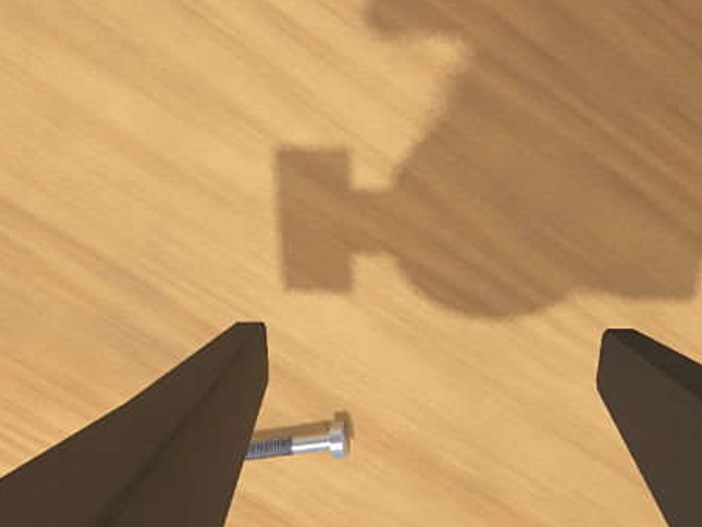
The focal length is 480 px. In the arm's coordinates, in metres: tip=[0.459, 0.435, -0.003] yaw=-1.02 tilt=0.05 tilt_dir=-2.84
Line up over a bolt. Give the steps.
Bolt: pixel (304, 444)
Going straight down, the gripper lands at: (420, 271)
Gap right in the picture ≈ -0.036 m
Gap up in the picture ≈ -0.057 m
Picture right, in the arm's axes = (cos(yaw), sin(yaw)) = (cos(-1.02), sin(-1.02)) = (0.523, -0.852)
Picture up, in the arm's axes = (-sin(yaw), cos(yaw)) = (0.852, 0.523)
Move = gap right * picture right + gap up * picture up = -0.036 * (0.523, -0.852) + (-0.057) * (0.852, 0.523) = (-0.067, 0.001) m
Goal = tip + move = (0.459, 0.435) + (-0.067, 0.001) = (0.392, 0.436) m
Distance to move = sqrt((-0.067)^2 + 0.001^2) = 0.067 m
Lined up before moving (within 0.02 m)? 0.067 >= 0.02, so no
